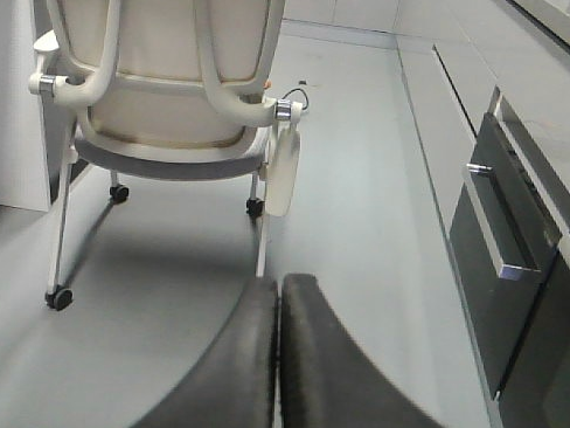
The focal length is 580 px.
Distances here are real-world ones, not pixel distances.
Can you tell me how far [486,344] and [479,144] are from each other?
19.54 inches

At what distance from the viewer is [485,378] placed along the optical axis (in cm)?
126.6

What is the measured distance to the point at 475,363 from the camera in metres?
1.375

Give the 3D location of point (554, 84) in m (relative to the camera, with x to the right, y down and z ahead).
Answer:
(0.474, -0.228, 1.018)

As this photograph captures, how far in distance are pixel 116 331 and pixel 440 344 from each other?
778mm

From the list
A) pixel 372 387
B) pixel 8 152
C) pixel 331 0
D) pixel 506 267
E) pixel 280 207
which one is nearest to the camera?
pixel 372 387

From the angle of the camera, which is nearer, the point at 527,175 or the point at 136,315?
the point at 527,175

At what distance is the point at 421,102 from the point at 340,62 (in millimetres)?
994

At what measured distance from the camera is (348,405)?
7.5 centimetres

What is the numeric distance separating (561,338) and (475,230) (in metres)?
0.531

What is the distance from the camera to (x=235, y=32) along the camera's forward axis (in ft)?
3.363

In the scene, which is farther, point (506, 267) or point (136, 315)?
point (136, 315)

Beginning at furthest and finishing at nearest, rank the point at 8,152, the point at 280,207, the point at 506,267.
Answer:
1. the point at 8,152
2. the point at 280,207
3. the point at 506,267

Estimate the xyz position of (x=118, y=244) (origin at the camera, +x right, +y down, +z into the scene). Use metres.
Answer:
(-0.470, 0.087, 1.641)

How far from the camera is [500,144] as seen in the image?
1.300 metres

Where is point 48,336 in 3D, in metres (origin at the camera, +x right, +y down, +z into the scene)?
(-0.536, 0.275, 1.335)

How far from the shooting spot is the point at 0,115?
5.182 feet

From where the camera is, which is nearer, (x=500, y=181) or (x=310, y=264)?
(x=500, y=181)

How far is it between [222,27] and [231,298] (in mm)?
735

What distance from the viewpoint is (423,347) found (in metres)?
1.432

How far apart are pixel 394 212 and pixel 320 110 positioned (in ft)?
2.922

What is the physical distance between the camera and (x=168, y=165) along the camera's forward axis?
3.966ft

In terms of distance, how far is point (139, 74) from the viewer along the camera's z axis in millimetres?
1070
